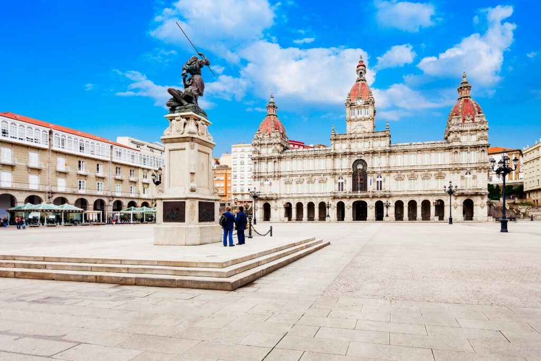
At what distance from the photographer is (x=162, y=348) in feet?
14.4

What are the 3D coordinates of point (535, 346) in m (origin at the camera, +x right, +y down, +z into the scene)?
(3.26, 2.04, 4.44)

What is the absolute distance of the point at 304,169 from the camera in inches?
2992

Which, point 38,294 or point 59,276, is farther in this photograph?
point 59,276

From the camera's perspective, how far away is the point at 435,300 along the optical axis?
22.1ft

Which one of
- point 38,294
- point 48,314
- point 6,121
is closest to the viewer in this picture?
point 48,314

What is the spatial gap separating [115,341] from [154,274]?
3.52 m

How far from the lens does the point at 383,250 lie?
14906mm

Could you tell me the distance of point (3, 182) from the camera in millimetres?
42688

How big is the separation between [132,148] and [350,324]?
6347cm

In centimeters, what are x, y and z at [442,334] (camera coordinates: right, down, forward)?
(233, 209, 490)

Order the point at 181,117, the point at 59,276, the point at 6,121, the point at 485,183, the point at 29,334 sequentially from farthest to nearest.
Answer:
the point at 485,183, the point at 6,121, the point at 181,117, the point at 59,276, the point at 29,334

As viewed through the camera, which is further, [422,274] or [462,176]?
[462,176]

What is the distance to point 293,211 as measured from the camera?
75062 mm

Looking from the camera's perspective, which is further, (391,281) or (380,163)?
(380,163)

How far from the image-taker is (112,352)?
4.26 m

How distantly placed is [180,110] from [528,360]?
11959 millimetres

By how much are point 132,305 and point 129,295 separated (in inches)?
29.5

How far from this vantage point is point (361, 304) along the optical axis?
6.43m

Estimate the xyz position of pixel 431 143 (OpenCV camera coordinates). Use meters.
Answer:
(30.50, -7.01, 68.50)

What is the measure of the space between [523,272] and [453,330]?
19.7 ft

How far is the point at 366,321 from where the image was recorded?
5.47 m

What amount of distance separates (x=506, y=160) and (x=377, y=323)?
27.2m
